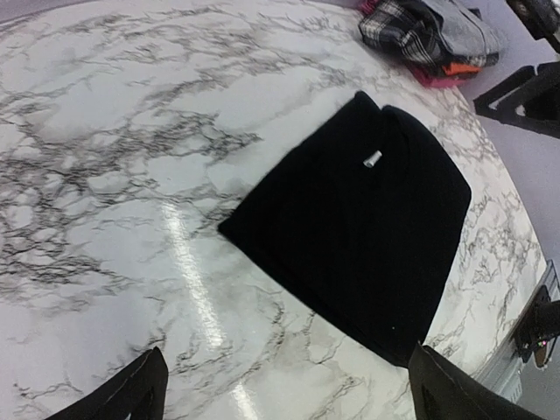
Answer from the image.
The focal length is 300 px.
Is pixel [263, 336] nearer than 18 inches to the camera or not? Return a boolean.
true
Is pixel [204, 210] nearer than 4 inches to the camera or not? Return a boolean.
false
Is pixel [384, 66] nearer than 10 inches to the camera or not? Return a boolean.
false
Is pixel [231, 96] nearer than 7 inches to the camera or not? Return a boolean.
false
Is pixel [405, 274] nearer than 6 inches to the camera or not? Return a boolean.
false
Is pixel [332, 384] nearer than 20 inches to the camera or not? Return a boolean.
true
